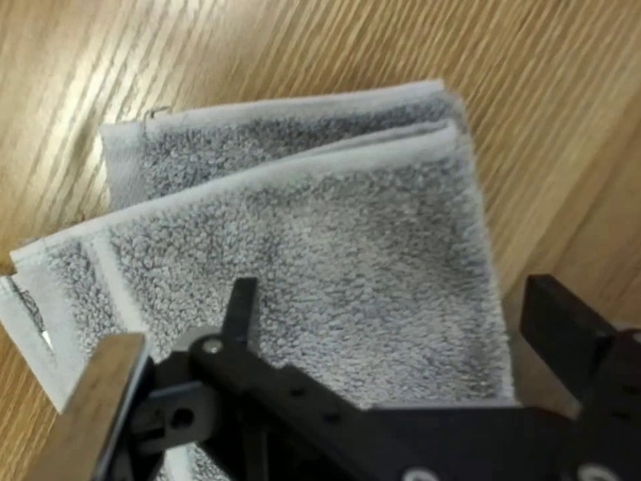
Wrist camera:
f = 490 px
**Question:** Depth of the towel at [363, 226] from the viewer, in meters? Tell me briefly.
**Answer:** Around 0.182 m.

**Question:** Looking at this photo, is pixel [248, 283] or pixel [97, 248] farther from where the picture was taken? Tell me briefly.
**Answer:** Probably pixel [97, 248].

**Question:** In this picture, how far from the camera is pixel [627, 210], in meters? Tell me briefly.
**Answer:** Its depth is about 0.186 m.

